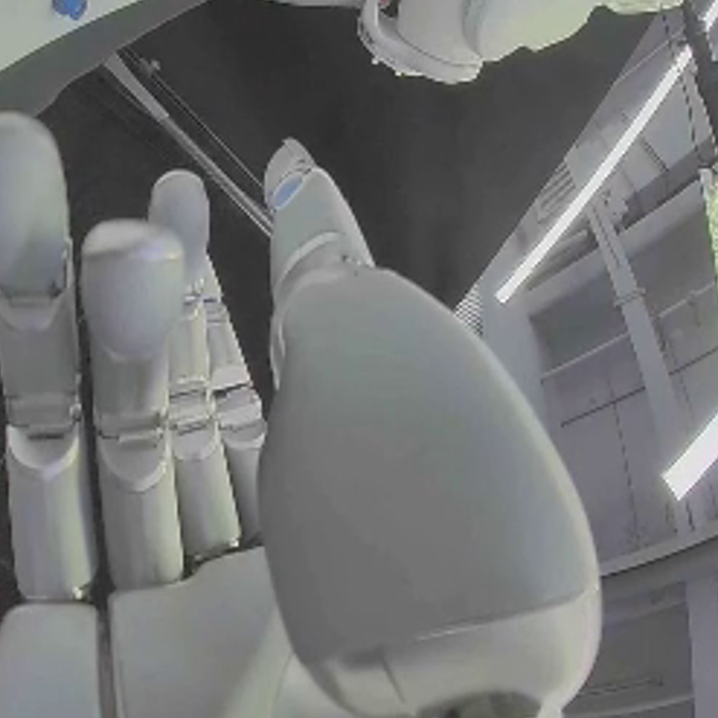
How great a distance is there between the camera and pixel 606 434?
2.363 m

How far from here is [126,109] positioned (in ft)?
2.035

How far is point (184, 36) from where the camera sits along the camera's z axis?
74.2cm

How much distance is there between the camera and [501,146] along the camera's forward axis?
1.211 meters

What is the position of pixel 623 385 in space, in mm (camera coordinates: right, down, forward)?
(1808, 177, 2367)

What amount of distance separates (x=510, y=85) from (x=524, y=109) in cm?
9.7

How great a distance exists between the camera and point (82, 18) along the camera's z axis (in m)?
0.229

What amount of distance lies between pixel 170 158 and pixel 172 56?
24.5cm

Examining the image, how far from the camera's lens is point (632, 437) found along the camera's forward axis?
7.385ft

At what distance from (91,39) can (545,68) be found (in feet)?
4.332

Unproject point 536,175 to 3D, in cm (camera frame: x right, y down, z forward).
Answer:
(67.0, -52.6, 131.4)

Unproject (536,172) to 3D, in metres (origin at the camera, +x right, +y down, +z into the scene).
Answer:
(0.668, -0.533, 1.308)

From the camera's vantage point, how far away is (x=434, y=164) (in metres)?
1.182

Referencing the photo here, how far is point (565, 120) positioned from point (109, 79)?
1.425 meters

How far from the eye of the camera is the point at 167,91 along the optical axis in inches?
29.69

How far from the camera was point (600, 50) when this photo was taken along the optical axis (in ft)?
3.597

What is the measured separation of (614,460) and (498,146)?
195.6 centimetres

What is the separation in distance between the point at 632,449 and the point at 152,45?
9.638ft
